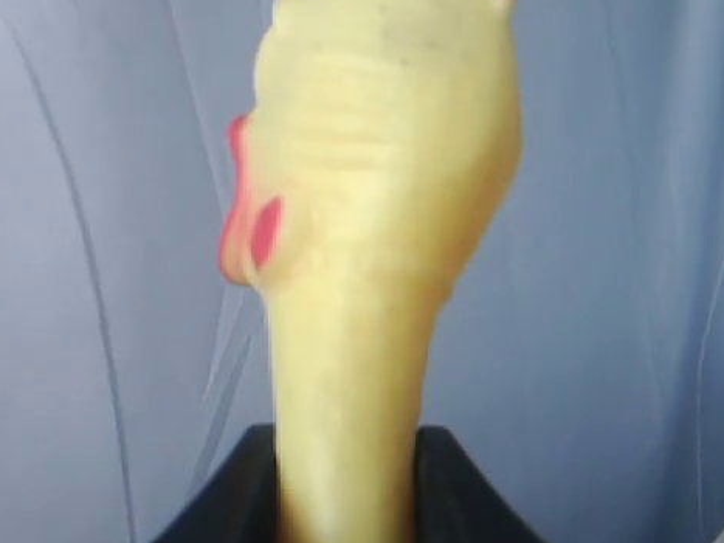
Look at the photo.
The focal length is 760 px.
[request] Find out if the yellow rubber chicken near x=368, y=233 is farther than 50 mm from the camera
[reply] yes
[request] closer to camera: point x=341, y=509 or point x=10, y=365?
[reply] point x=341, y=509
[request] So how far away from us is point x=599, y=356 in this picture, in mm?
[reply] approximately 811 mm
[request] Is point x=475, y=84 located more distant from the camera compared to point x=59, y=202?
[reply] no
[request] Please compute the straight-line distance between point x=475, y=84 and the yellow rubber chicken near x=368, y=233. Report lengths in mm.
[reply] approximately 25 mm
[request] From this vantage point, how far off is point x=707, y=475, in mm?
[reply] approximately 1014 mm
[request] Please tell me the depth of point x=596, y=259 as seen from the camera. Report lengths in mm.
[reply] approximately 781 mm
